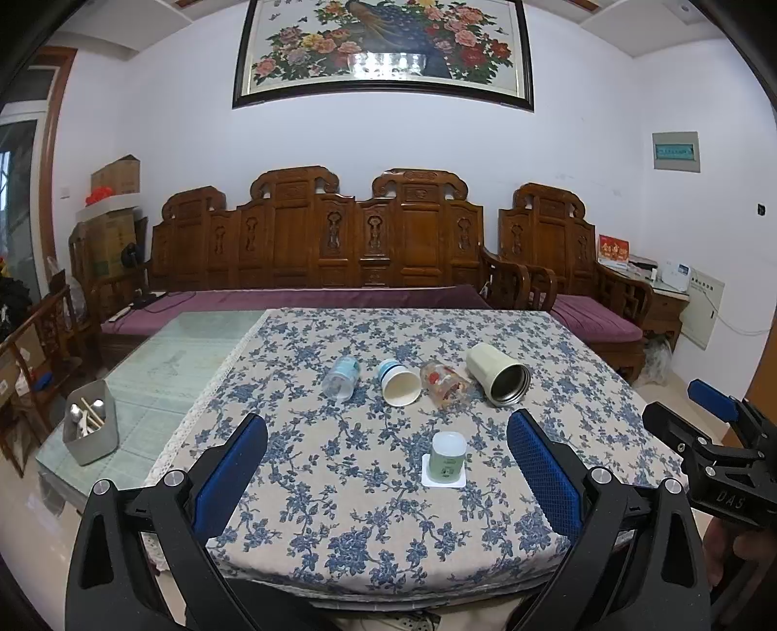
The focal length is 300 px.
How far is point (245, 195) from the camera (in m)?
1.50
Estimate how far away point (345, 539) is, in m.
0.29
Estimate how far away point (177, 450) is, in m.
0.38
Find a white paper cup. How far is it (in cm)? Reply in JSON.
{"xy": [400, 384], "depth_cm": 52.6}
